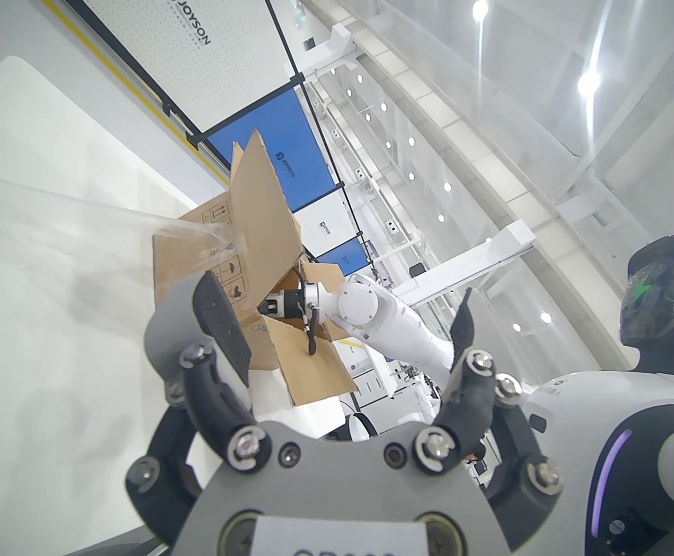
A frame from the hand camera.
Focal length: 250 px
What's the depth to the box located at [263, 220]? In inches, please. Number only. 12.5
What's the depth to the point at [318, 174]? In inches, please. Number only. 128.0
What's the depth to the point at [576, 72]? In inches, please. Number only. 122.8
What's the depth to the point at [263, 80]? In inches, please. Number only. 83.8
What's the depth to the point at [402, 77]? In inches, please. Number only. 229.5
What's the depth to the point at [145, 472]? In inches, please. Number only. 2.5
